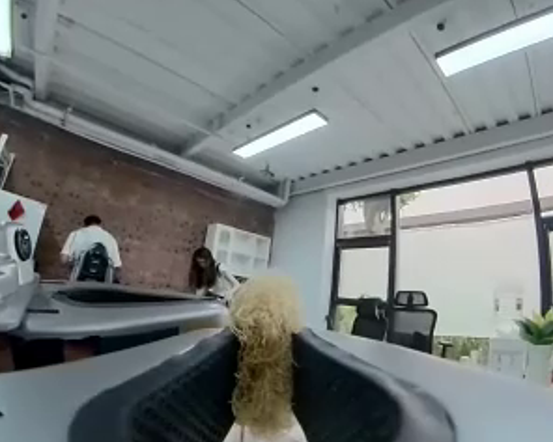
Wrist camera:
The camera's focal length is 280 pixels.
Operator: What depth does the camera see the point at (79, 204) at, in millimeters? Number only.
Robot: 2795
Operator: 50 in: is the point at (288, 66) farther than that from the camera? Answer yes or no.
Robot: Yes
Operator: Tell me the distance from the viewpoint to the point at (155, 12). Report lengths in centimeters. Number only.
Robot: 158.7
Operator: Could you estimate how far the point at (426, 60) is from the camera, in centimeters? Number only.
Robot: 179.6
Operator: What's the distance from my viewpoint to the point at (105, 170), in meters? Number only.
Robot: 3.011
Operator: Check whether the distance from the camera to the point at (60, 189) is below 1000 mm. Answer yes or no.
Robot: No
